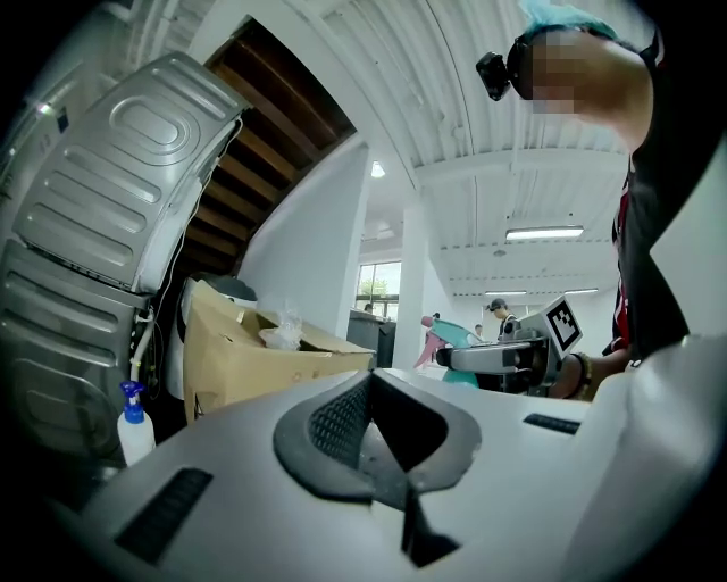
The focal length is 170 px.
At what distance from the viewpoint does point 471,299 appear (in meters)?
4.51

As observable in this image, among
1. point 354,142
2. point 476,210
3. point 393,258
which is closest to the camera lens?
point 354,142

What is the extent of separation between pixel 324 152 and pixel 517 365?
72.10 inches

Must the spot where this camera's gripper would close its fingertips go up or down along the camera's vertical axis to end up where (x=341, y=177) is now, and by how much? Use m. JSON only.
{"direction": "up", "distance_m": 0.993}

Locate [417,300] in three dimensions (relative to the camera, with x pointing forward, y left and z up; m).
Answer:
(1.570, -0.494, -0.110)

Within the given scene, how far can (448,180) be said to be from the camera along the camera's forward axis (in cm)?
151.1

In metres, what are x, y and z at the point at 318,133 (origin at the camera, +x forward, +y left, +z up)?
(1.141, 0.396, 1.331)

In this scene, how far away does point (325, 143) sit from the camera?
1.25 metres

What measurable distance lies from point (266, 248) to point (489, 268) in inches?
174.97

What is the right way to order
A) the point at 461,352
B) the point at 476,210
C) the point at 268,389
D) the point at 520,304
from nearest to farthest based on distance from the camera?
1. the point at 461,352
2. the point at 268,389
3. the point at 476,210
4. the point at 520,304

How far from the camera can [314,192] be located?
1.46 meters

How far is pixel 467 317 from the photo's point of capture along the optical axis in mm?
4467

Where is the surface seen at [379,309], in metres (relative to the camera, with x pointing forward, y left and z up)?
(3.656, -0.323, -0.448)

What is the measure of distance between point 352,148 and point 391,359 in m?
2.13

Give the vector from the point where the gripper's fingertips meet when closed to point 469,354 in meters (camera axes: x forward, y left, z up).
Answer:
(0.055, -0.107, -0.018)

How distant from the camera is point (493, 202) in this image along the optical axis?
1789mm

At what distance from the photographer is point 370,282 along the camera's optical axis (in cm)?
389.0

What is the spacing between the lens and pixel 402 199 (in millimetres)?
1777

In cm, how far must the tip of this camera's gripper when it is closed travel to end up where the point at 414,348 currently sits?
149.9

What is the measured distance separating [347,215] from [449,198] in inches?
64.03

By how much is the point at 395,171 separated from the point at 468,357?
174.6cm

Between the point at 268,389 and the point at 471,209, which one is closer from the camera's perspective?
the point at 268,389

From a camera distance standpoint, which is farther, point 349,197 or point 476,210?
point 476,210

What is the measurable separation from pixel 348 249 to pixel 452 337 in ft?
2.86

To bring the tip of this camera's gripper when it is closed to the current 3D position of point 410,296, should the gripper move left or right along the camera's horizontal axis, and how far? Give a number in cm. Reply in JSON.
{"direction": "right", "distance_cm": 43.2}

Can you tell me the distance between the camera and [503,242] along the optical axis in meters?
2.51

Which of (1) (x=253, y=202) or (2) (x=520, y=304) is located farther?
(2) (x=520, y=304)
